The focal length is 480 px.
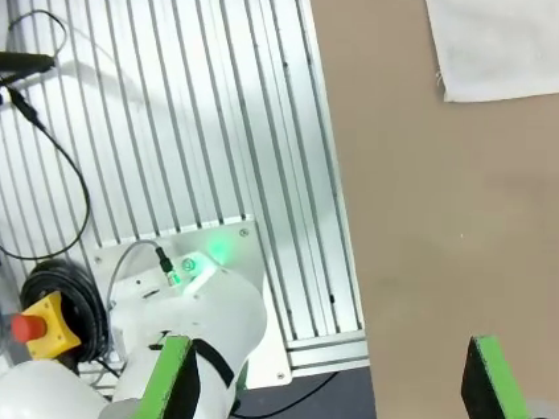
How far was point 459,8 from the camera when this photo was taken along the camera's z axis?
1.287ft

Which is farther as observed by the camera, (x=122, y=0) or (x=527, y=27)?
(x=122, y=0)

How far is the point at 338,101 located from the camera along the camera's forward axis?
0.43 m

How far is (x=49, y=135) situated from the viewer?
0.61 metres

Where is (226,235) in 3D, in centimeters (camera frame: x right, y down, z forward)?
(-6.7, 3.3, 60.4)

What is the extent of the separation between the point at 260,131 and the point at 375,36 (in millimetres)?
213

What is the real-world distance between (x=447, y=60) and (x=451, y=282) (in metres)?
0.22

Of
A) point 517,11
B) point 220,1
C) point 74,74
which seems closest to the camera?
point 517,11

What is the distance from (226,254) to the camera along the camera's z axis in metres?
0.60

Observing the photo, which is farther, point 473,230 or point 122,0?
point 122,0

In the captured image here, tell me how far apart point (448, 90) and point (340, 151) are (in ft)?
0.38

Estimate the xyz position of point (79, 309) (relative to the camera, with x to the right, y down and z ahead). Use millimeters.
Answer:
(-291, 143, 645)

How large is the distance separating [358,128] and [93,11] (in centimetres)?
39.6

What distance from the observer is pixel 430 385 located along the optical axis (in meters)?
0.48

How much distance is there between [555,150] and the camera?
410 millimetres

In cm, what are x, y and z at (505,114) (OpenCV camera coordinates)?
(21.0, -9.1, 40.9)

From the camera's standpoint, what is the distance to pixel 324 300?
0.62 meters

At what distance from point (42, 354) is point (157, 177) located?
0.30 m

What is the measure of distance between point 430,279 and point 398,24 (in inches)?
9.72

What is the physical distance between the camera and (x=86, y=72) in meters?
0.59

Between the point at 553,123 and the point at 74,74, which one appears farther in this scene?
the point at 74,74

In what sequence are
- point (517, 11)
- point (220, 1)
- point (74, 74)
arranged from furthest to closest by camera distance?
point (74, 74)
point (220, 1)
point (517, 11)

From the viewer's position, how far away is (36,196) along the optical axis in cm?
63.7
